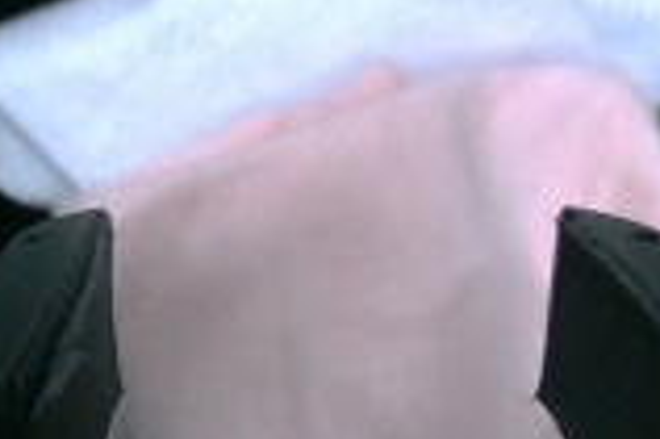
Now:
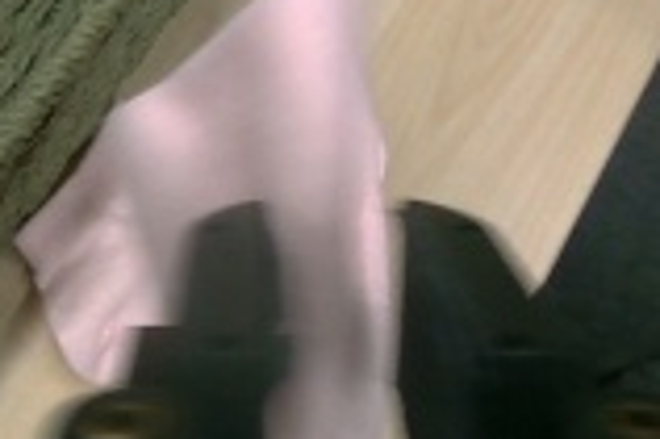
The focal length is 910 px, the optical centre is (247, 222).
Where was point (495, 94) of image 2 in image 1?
out of view
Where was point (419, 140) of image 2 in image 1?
out of view
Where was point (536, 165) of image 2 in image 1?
out of view
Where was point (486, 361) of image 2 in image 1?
on the gripper
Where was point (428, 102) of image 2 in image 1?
out of view
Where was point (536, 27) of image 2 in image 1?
out of view
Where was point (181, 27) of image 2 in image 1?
out of view
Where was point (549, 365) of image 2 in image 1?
on the gripper
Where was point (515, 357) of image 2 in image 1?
on the gripper
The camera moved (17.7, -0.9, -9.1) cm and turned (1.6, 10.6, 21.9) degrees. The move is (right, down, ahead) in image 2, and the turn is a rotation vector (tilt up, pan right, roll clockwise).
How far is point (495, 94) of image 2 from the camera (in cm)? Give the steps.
Same point in image 1: out of view, so can't triangulate
Estimated depth: about 36.1 cm
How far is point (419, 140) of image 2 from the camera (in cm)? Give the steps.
Same point in image 1: out of view, so can't triangulate
Estimated depth: about 34.8 cm
